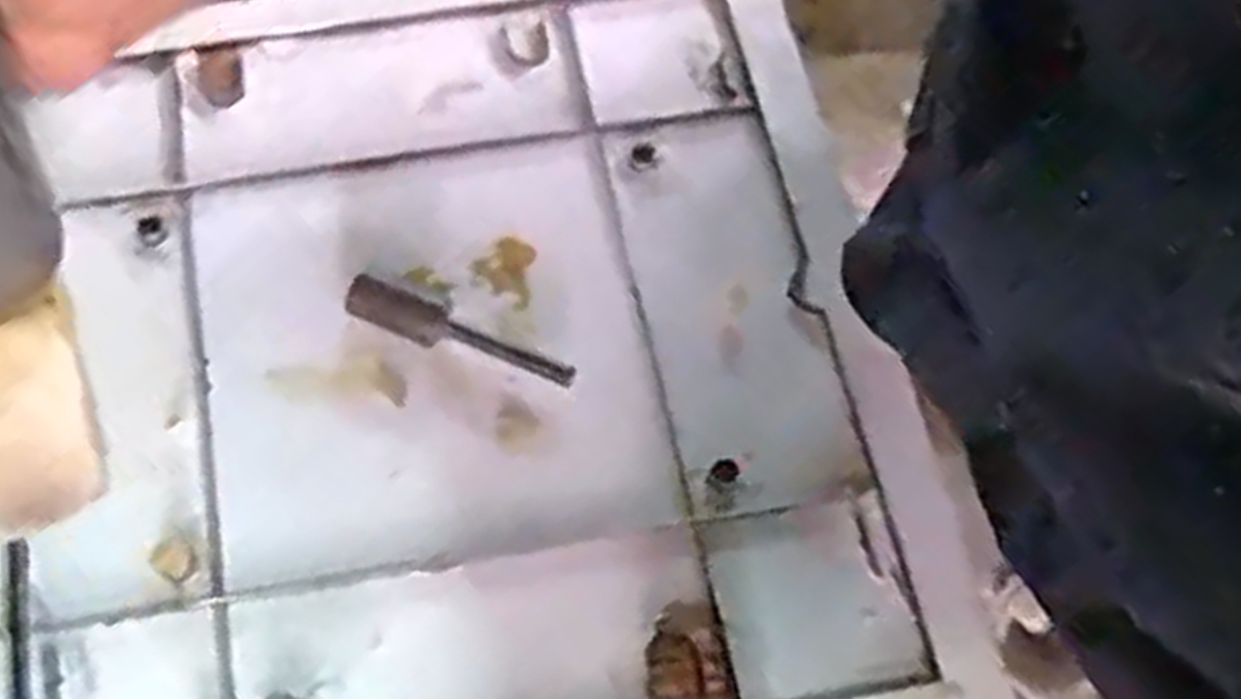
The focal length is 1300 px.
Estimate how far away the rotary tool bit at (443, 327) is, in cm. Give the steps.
Opposite edges: (347, 289), (573, 382)
Real size ~ 8.6 cm
Size in the image = sqrt((573 - 347)**2 + (382 - 289)**2) = 244 px
Depth = focal length * real size / size in the image = 1300 * 8.6 / 244 = 45.8 cm
